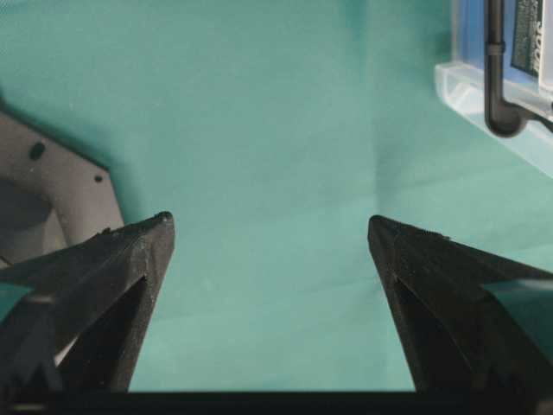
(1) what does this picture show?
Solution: it's a view past a black gripper's open fingers onto a teal-green surface, with a grey angular part on the left and a clear and blue item at the top right.
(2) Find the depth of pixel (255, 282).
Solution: ~16.9 inches
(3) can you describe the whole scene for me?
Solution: a dark two-fingered gripper reaches in from the bottom over a mostly empty teal-green surface. at the left edge there's part of a greyish angular object with small dark holes in it. in the top right corner there's a clear plastic-looking object with something blue in it and a black tube-like part alongside.
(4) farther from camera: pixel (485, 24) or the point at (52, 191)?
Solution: the point at (52, 191)
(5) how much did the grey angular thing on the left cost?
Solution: can't tell from the photo
